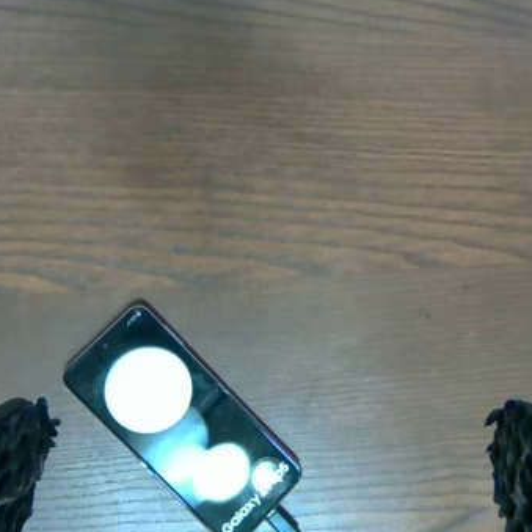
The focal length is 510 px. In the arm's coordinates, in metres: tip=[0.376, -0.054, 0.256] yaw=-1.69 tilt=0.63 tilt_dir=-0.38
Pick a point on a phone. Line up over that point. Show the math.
Phone: pixel (137, 375)
Where the gripper would land: (199, 356)
Offset right in the image ~ -0.041 m
Offset up in the image ~ -0.012 m
Image right, in the arm's axes = (cos(yaw), sin(yaw)) = (cos(-1.69), sin(-1.69)) = (-0.119, -0.993)
Image up, in the arm's axes = (-sin(yaw), cos(yaw)) = (0.993, -0.119)
Move = offset right * image right + offset up * image up = -0.041 * (-0.119, -0.993) + (-0.012) * (0.993, -0.119) = (-0.007, 0.042) m
New position = tip + move = (0.376, -0.054) + (-0.007, 0.042) = (0.369, -0.012) m
Distance to move = sqrt((-0.007)**2 + 0.042**2) = 0.043 m
Already lined up (within 0.02 m)? 0.043 >= 0.02, so no
